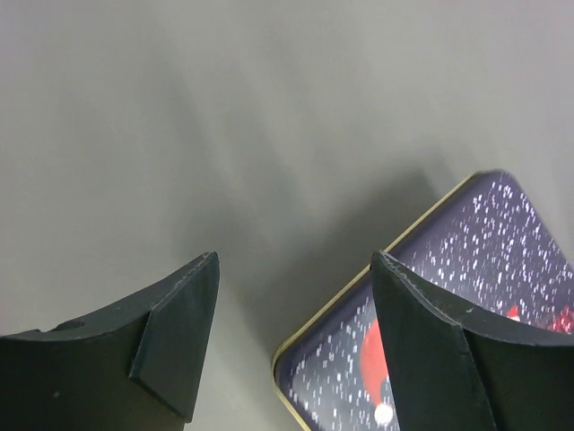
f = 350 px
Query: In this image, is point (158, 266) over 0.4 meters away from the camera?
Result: no
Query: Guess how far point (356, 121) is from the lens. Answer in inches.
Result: 8.6 inches
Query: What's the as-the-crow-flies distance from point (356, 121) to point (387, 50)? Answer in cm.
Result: 5.3 centimeters
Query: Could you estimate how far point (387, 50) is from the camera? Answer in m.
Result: 0.224 meters
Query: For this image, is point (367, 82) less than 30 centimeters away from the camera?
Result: yes
